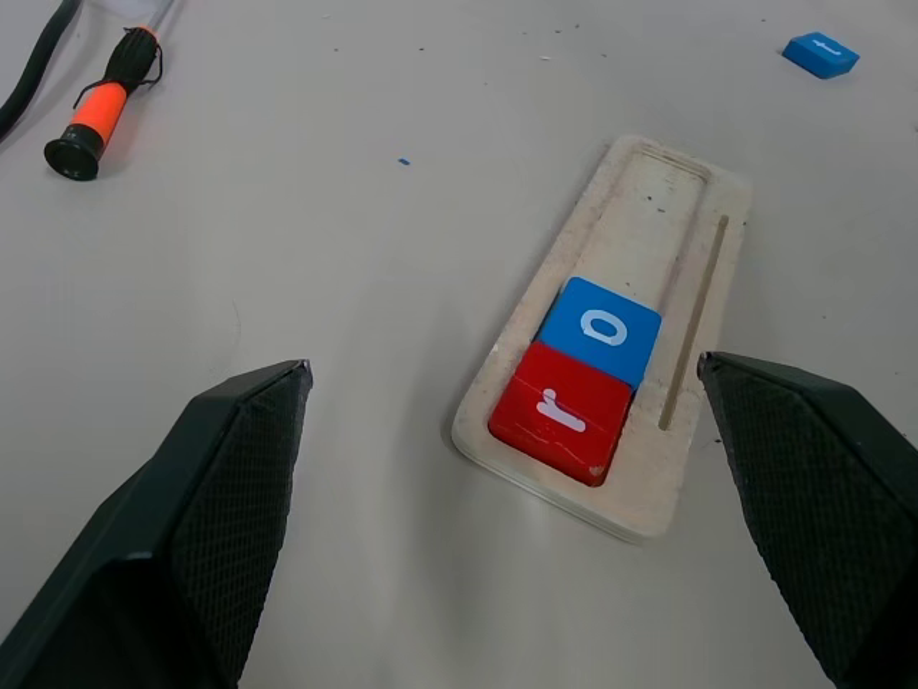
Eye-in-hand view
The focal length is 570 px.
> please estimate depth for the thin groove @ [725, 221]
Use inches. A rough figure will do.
Approximately 9 inches.
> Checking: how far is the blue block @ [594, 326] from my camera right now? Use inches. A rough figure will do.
It's roughly 7 inches from the lens.
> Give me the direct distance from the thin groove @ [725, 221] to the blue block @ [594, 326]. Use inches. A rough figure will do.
Around 3 inches.
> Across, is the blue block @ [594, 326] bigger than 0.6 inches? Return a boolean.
true
